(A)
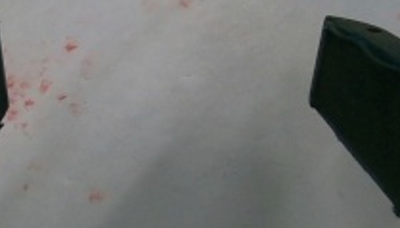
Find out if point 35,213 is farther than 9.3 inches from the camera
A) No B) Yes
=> A
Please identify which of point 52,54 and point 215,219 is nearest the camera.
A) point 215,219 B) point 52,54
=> A
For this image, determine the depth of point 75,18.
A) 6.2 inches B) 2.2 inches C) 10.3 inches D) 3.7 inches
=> A
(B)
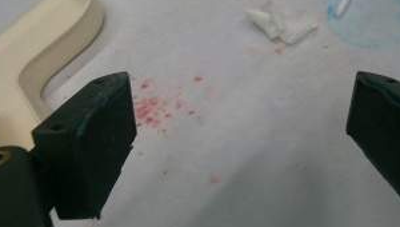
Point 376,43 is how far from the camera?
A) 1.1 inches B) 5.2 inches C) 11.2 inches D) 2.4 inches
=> B
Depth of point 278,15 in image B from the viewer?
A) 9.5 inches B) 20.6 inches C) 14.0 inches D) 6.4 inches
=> D
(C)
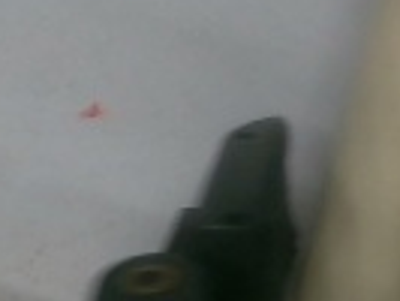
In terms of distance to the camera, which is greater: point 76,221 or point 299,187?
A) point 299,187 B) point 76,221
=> B
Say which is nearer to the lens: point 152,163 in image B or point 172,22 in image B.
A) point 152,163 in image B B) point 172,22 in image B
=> A
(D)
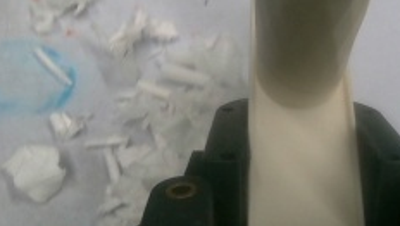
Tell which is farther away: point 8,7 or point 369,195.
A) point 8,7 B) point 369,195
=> A
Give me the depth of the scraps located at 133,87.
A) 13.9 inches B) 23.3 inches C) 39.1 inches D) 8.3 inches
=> D
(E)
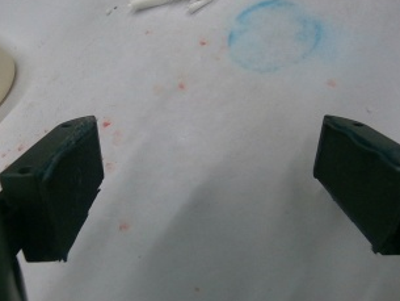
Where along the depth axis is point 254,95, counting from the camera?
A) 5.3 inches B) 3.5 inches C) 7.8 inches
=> A
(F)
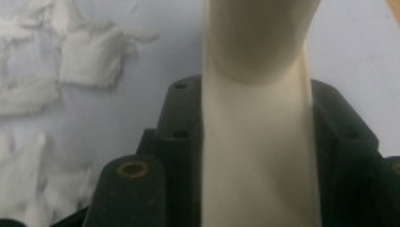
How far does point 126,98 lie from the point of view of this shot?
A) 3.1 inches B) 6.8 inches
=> B
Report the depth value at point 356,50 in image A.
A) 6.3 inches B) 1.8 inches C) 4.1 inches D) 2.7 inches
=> D
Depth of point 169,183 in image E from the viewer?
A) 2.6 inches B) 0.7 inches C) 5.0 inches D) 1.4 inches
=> C
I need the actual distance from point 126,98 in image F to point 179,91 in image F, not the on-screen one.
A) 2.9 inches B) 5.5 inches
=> A
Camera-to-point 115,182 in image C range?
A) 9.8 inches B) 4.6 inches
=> B
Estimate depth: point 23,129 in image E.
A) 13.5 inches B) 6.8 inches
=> B
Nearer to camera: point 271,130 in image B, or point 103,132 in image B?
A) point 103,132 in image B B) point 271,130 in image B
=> A
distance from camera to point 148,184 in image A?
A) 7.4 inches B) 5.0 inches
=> B
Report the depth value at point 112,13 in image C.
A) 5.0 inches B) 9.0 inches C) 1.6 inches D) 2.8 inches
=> A
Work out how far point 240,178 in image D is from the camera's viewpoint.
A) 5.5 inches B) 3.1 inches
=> B
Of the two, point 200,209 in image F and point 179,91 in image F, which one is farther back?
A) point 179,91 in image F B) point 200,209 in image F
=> A
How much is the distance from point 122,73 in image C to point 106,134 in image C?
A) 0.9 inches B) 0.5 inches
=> B
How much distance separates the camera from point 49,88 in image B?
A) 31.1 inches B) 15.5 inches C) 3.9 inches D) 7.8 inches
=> D
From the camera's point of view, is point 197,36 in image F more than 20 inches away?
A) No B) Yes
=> A
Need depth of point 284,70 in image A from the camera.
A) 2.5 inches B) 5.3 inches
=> B
